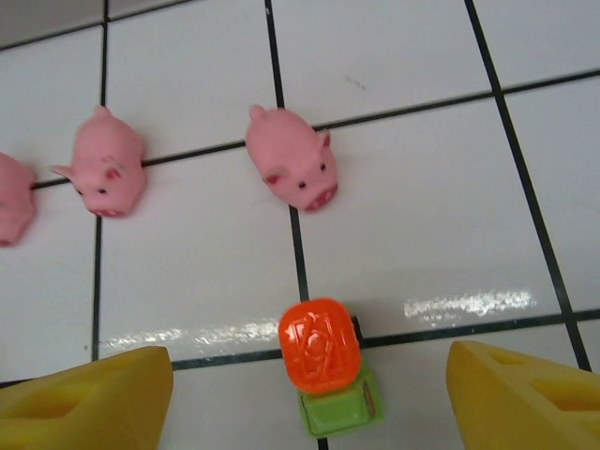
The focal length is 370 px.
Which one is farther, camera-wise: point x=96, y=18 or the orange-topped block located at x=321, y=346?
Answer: Point x=96, y=18 is further away.
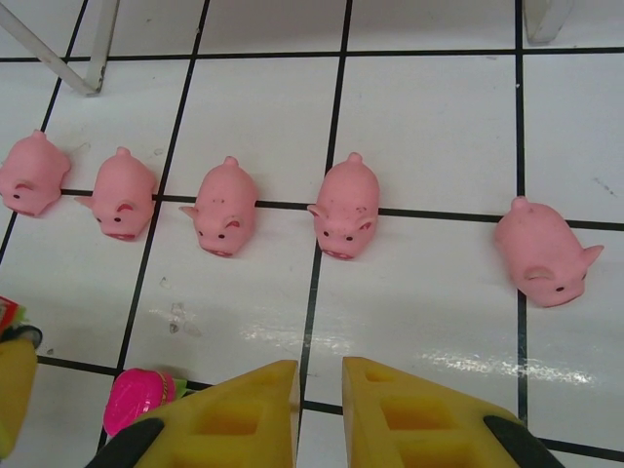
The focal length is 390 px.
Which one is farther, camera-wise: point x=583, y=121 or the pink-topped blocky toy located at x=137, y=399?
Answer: Point x=583, y=121 is further away.
